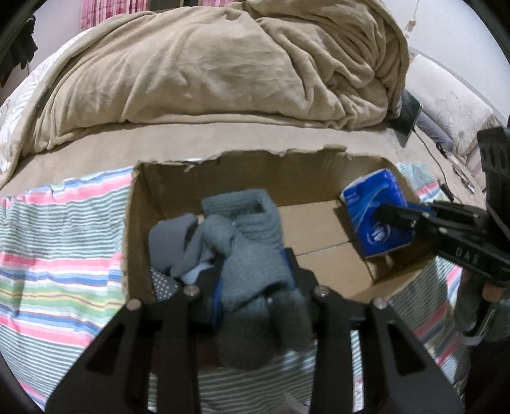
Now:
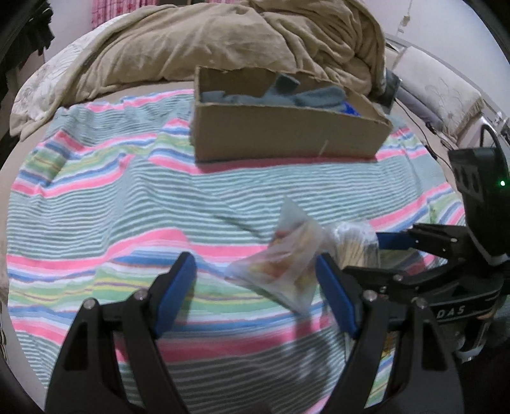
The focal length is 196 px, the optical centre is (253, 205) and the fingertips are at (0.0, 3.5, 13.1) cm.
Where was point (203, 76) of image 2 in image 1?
[151, 178]
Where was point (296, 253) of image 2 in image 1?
out of view
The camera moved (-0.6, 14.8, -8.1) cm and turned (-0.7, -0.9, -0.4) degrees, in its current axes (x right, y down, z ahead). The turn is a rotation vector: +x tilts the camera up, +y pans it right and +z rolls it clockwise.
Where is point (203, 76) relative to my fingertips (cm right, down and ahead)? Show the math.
Same point in image 1: (151, 178)
Lens distortion: too large to triangulate
Depth by eye: about 20.8 cm
Right of the camera: about -6.6 cm
Down from the camera: about -16.8 cm
From the fingertips = (right, down, depth) - fingertips = (-6.6, -16.8, 20.8) - (0.0, 3.5, 13.1) = (-6.6, -20.3, 7.7) cm
Is that point where the fingertips would close? no
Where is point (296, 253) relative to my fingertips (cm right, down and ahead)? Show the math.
Same point in image 1: out of view, so can't triangulate
Depth by eye: about 13.0 cm
Right of the camera: about 3.0 cm
Down from the camera: about 3.3 cm
From the fingertips = (right, down, depth) - fingertips = (3.0, 3.3, 13.0) - (0.0, 3.5, 13.1) = (3.0, -0.2, -0.1) cm
Is that point where the fingertips would close? maybe
